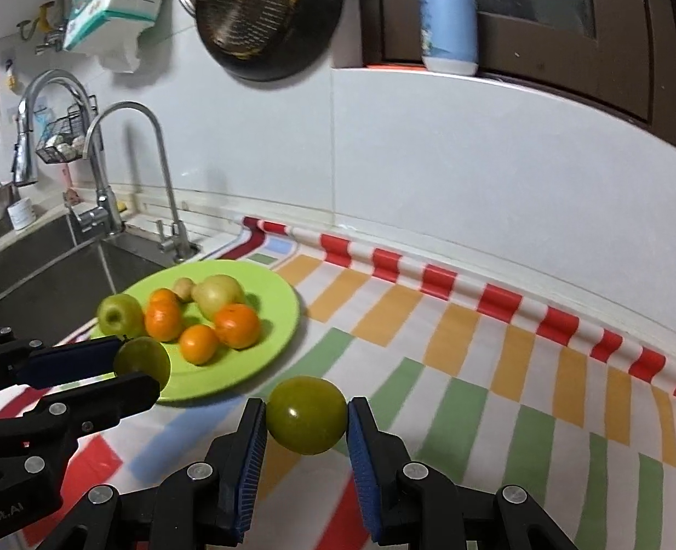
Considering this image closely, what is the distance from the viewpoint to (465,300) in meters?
0.366

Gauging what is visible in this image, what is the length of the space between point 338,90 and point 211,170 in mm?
271

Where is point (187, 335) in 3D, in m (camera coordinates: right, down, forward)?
(-0.130, 0.050, 0.268)

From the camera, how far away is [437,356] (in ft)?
0.987

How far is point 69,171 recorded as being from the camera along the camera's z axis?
87.3cm

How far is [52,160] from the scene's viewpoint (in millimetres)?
646

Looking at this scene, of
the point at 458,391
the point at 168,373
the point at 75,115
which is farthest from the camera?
the point at 75,115

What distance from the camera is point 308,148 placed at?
41.2 cm

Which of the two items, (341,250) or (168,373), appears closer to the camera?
(168,373)

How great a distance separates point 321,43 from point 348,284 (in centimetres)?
29.0

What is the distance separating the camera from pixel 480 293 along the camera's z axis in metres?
0.347

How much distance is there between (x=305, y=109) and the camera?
386mm

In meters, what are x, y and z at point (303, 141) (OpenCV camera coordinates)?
(-0.041, -0.172, 0.410)

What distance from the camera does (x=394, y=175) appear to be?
0.372m

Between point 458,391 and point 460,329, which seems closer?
point 458,391

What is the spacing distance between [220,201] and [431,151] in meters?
0.356

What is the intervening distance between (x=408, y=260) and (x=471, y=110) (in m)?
0.183
